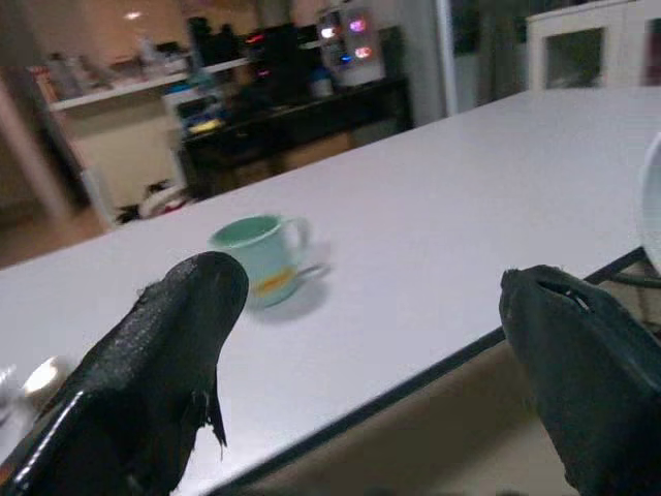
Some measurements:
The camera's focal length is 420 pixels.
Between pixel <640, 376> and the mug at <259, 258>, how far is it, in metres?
I'd say 0.349 m.
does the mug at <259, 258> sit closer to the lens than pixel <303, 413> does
No.
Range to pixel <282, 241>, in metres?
Maybe 0.405 m.
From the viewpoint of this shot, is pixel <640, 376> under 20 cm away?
Yes.
